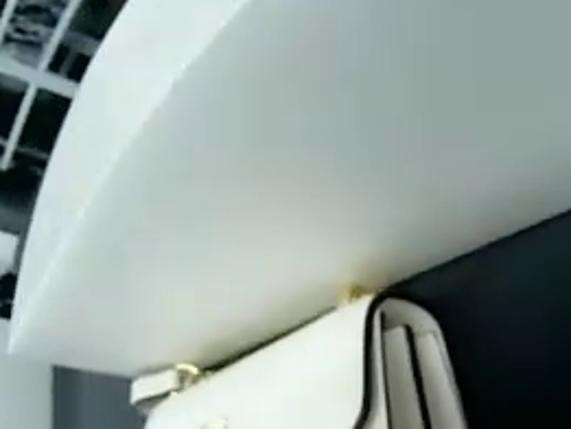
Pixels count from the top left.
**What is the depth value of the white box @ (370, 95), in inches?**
about 4.6 in

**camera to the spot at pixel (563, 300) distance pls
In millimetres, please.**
about 151 mm

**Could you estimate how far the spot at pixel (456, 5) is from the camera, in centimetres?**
about 9.2 cm

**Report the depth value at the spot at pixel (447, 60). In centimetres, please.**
about 10.5 cm

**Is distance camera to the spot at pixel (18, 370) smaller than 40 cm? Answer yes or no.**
no

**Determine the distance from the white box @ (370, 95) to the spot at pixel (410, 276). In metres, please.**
about 0.119 m

